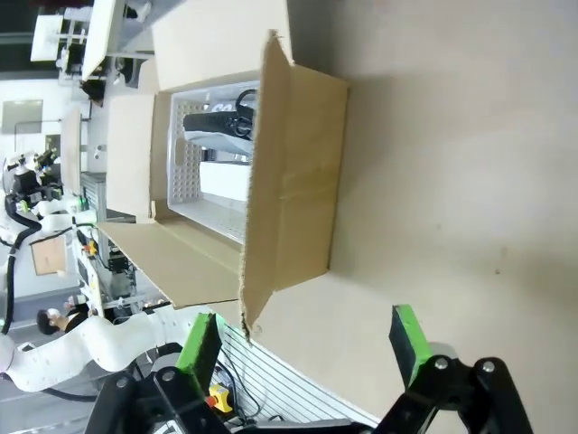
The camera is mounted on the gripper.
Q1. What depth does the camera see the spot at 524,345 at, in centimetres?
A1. I'd estimate 26.1 centimetres.

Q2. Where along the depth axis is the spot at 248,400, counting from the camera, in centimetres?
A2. I'd estimate 89.6 centimetres.

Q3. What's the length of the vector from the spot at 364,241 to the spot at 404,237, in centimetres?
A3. 5.5 centimetres

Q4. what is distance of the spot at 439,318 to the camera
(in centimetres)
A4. I'd estimate 33.3 centimetres.

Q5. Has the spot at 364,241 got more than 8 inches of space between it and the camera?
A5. Yes.

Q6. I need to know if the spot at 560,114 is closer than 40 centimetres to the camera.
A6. Yes.

